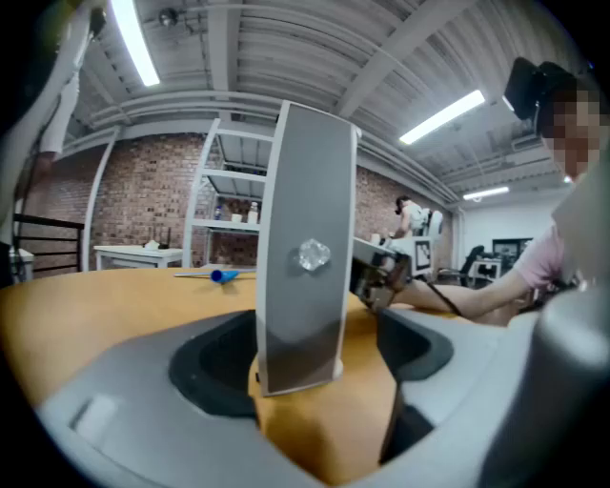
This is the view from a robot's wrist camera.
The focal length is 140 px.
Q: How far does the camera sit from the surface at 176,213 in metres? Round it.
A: Roughly 1.3 m.
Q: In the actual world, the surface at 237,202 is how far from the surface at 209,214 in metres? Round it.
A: I get 0.4 m.
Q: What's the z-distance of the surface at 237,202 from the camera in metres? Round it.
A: Roughly 1.6 m.
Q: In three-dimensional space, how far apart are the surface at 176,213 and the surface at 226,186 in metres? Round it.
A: Straight line: 0.7 m.
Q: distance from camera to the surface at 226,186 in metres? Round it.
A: It's roughly 1.3 m from the lens.
